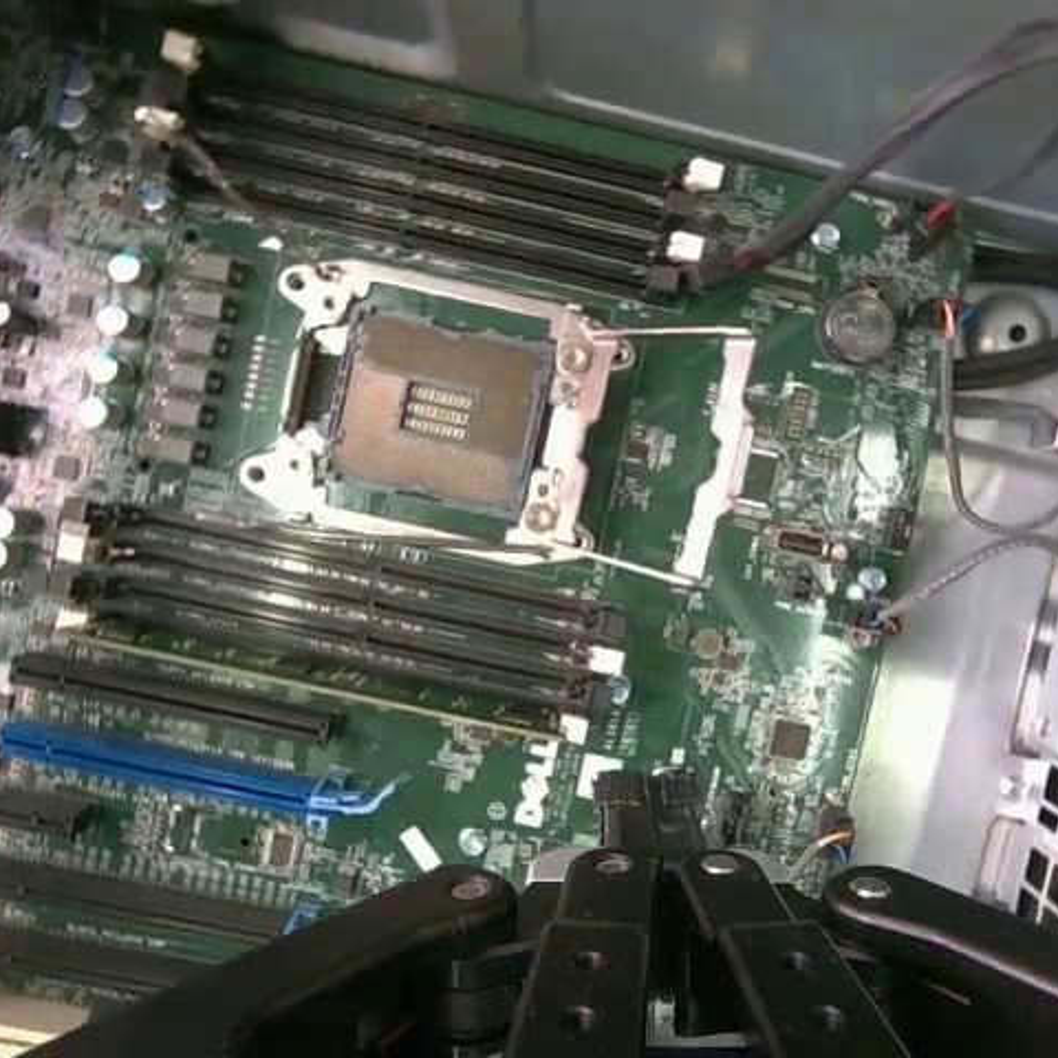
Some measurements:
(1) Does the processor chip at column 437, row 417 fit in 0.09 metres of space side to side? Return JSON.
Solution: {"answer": true}
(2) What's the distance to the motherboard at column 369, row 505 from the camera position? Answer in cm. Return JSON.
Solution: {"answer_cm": 25.1}
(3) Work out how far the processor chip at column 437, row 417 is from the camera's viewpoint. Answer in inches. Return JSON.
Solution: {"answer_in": 9.8}
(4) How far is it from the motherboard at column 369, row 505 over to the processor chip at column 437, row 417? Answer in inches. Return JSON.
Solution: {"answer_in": 1.3}
